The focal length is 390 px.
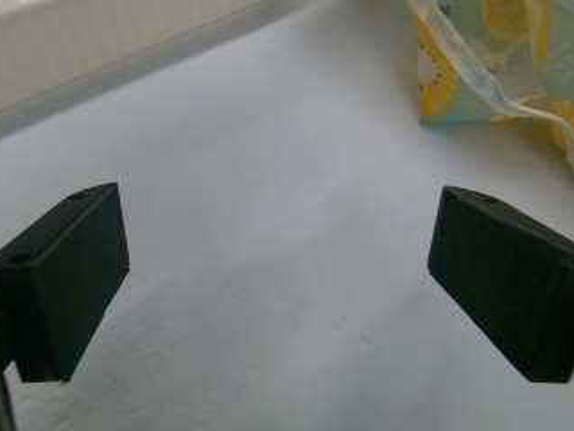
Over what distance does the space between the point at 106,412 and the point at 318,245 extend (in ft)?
0.279

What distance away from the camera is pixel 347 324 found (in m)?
0.129

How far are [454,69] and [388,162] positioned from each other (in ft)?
0.134

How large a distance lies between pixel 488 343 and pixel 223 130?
123 mm

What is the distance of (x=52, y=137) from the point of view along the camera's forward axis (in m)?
0.147

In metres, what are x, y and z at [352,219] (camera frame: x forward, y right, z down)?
(0.147, 0.024, 0.002)

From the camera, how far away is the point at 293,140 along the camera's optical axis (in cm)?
16.1

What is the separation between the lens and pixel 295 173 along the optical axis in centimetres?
15.4

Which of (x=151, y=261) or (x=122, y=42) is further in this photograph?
(x=122, y=42)

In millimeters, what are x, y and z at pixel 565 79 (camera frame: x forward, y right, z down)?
(144, 97, -47)

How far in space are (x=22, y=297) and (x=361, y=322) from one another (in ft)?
0.325

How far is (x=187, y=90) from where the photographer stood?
16.6 cm

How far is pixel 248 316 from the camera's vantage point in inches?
4.95

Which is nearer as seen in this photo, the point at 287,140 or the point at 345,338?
the point at 345,338

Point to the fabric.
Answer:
(528,72)

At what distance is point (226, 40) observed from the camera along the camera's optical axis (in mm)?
183

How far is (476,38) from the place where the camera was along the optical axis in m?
0.171

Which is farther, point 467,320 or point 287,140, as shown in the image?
point 287,140
